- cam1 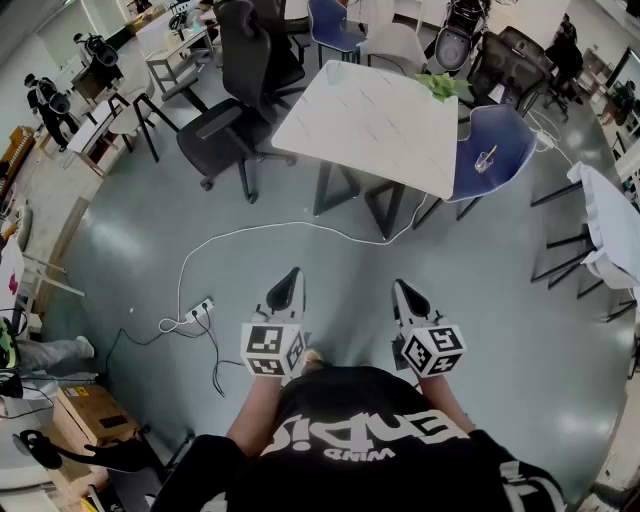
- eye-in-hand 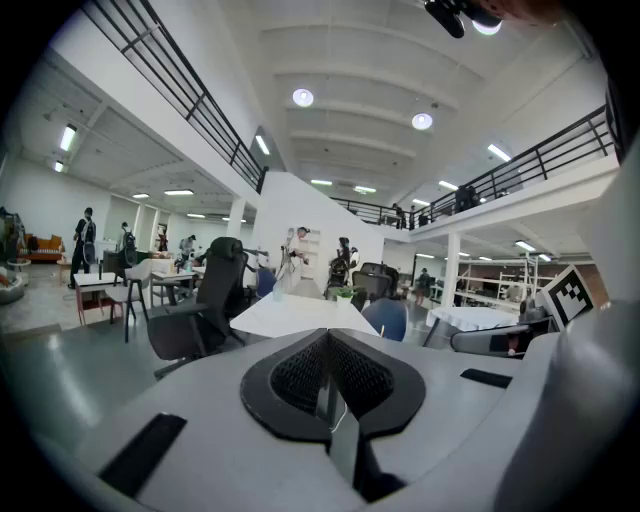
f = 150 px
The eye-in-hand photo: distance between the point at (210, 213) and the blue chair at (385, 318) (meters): 6.77
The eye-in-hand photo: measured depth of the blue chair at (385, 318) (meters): 1.18
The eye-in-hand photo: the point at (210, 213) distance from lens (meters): 5.12
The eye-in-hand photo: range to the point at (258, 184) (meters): 4.09
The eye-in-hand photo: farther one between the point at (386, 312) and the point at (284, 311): point at (386, 312)
